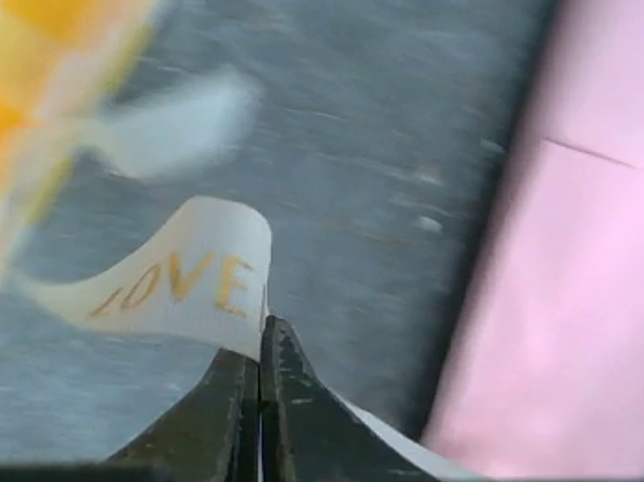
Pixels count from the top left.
[request] Depth ordering question: the point at [327, 314] in front of the point at [19, 134] relative to the camera?
[reply] No.
[request] Depth ordering question: the point at [639, 456] in front of the point at [398, 266] relative to the camera?
[reply] No.
[request] Depth ordering question: the point at [592, 0] in front of the point at [618, 423] relative to the camera?
[reply] Yes.
[request] Would you say the point at [574, 377] sits under 17 cm away from the camera?
[reply] No.
[request] how far apart the point at [19, 134] and the point at [618, 423]
[cm] No need to be exact.
[reply] 36 cm.
[request] distance from the point at [574, 377] to the point at [639, 456], in cm? No need to be exact.
[reply] 10 cm.
[request] Kindly provide the distance between the point at [398, 266] and the point at [327, 314]. [cm] No need to be exact.
[reply] 4 cm.
